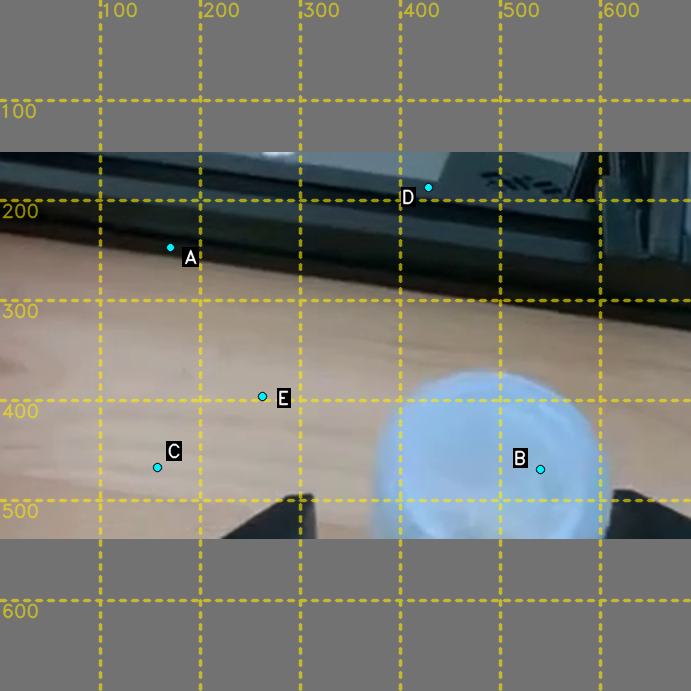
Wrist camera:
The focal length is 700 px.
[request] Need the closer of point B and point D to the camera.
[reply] point B
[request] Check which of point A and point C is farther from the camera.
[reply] point A
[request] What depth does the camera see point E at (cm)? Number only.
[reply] 15.9
